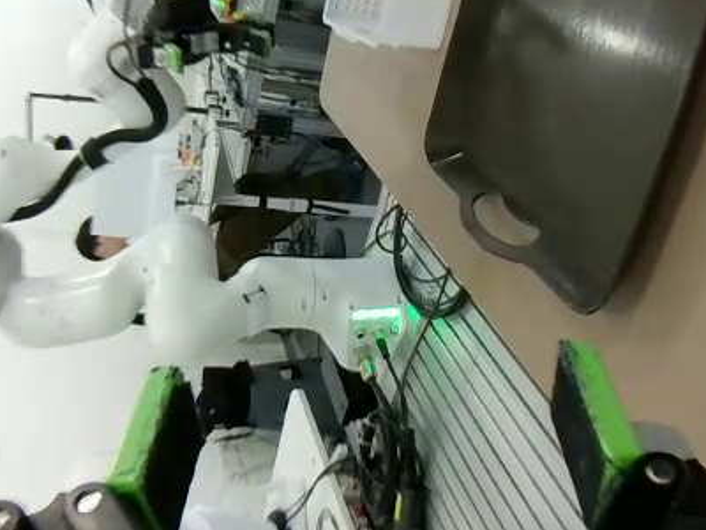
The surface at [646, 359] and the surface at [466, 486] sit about 51 cm from each other.
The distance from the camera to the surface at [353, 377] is 107 cm.
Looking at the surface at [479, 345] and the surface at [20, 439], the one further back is the surface at [20, 439].
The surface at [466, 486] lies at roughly 82 cm from the camera.
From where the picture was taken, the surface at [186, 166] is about 296 cm away.
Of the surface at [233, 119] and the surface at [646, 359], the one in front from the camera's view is the surface at [646, 359].
